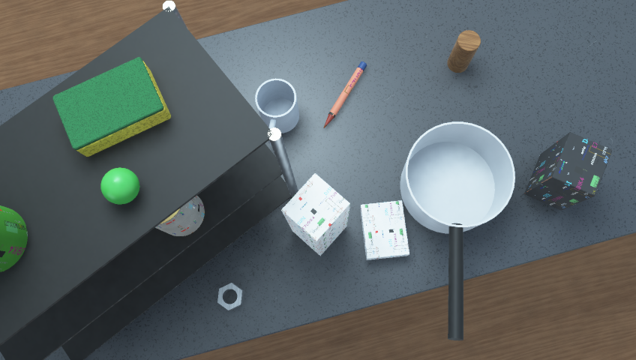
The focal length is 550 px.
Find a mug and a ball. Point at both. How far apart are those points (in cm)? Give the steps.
Mug: at (277, 103), depth ≈ 99.2 cm
Ball: at (120, 186), depth ≈ 57.9 cm
Gap across the image ≈ 19.8 cm
Depth gap = 99.2 - 57.9 = 41.3 cm
Total distance = sqrt(gap across the image^2 + depth gap^2) = sqrt(19.8^2 + 41.3^2) = 45.8 cm
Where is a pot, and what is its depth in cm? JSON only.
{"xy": [457, 192], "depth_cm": 94.7}
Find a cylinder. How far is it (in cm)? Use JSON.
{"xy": [463, 51], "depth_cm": 92.0}
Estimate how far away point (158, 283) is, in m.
0.924
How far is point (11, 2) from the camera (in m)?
2.044
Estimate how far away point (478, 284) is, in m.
1.766
